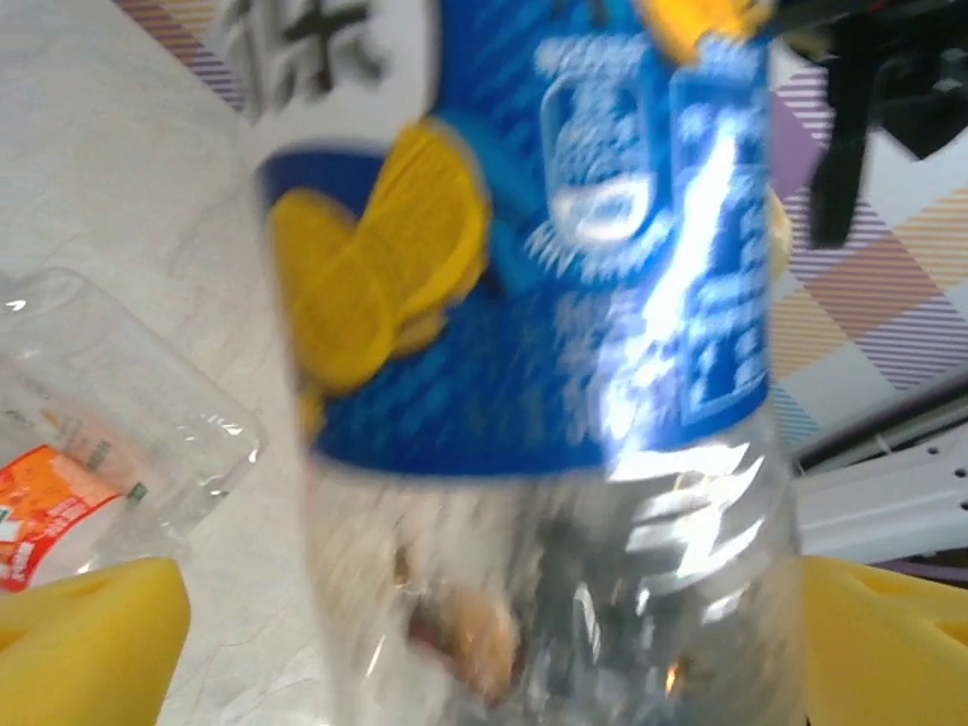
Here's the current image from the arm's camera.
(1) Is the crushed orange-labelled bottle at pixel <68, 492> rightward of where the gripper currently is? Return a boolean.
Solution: False
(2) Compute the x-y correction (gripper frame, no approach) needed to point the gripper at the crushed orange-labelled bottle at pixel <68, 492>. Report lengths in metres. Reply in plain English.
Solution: Move the gripper 0.18 m left and 0.10 m down.
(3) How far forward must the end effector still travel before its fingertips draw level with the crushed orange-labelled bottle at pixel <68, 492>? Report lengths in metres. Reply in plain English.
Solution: 0.14 m or so.
